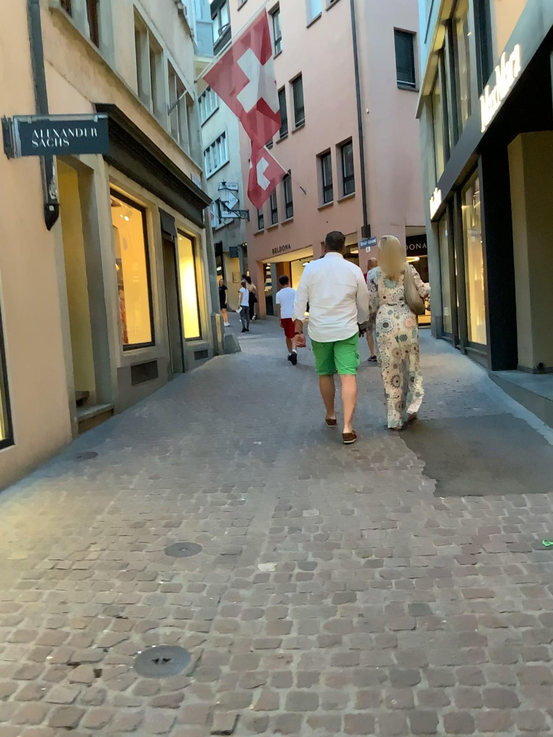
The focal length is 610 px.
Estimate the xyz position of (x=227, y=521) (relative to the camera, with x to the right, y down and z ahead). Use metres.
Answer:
(-0.28, 0.94, 3.58)

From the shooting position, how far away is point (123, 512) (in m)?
3.82

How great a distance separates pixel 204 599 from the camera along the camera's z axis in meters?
2.69

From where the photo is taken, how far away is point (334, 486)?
4.06 meters

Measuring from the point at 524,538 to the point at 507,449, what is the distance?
1.56m

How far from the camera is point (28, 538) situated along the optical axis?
11.5 ft

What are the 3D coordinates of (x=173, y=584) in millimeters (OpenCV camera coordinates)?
(-474, 1037, 2830)

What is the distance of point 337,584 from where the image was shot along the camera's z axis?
8.90 feet

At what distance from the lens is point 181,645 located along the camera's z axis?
7.70ft

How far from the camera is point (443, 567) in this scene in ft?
9.07

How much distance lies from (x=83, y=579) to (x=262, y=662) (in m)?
1.13

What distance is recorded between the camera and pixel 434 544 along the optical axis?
302 cm

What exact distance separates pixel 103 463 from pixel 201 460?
0.81m

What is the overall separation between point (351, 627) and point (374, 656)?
202 mm

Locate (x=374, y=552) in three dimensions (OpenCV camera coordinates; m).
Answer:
(0.49, 0.94, 3.00)

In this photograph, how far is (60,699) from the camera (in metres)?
2.05
